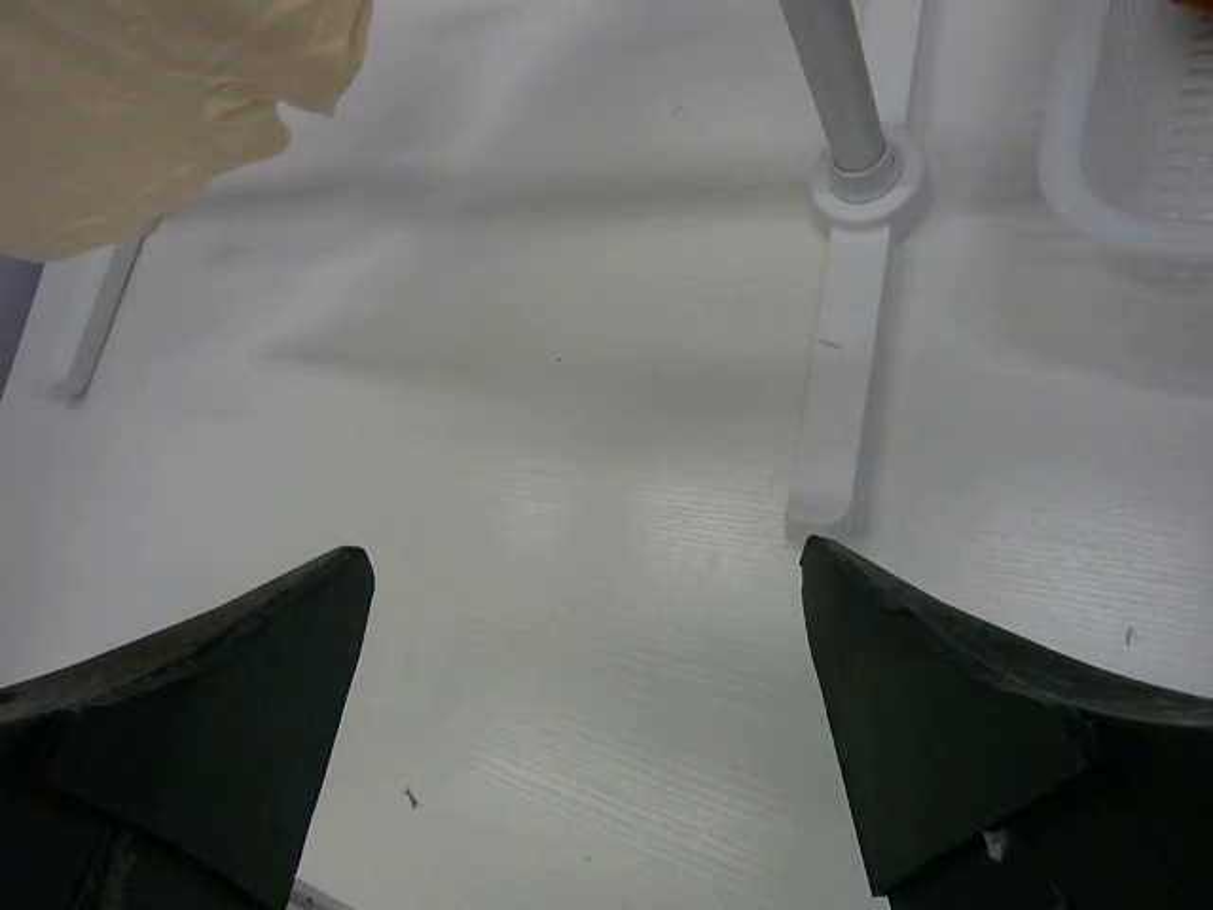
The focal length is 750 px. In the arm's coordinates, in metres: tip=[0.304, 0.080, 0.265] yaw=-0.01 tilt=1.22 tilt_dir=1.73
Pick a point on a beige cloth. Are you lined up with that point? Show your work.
Beige cloth: at (133, 99)
Where the gripper would land if it went straight down: (812, 637)
Error right in the image ≈ -0.273 m
Error up in the image ≈ 0.259 m
Image right, in the arm's axes = (cos(yaw), sin(yaw)) = (cos(-0.01), sin(-0.01)) = (1.000, -0.010)
Image up, in the arm's axes = (-sin(yaw), cos(yaw)) = (0.010, 1.000)
Move = error right × image right + error up × image up = -0.273 × (1.000, -0.010) + 0.259 × (0.010, 1.000) = (-0.270, 0.262) m
Goal = tip + move = (0.304, 0.080) + (-0.270, 0.262) = (0.034, 0.342) m
Length of the move = √((-0.270)² + 0.262²) = 0.376 m
Lined up (within 0.02 m)? 0.376 ≥ 0.02, so no
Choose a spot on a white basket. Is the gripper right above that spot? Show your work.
White basket: at (1126, 150)
Where the gripper would land if it went straight down: (812, 637)
Error right in the image ≈ 0.166 m
Error up in the image ≈ 0.212 m
Image right, in the arm's axes = (cos(yaw), sin(yaw)) = (cos(-0.01), sin(-0.01)) = (1.000, -0.010)
Image up, in the arm's axes = (-sin(yaw), cos(yaw)) = (0.010, 1.000)
Move = error right × image right + error up × image up = 0.166 × (1.000, -0.010) + 0.212 × (0.010, 1.000) = (0.168, 0.210) m
Goal = tip + move = (0.304, 0.080) + (0.168, 0.210) = (0.472, 0.290) m
Length of the move = √(0.168² + 0.210²) = 0.269 m
Lined up (within 0.02 m)? 0.269 ≥ 0.02, so no
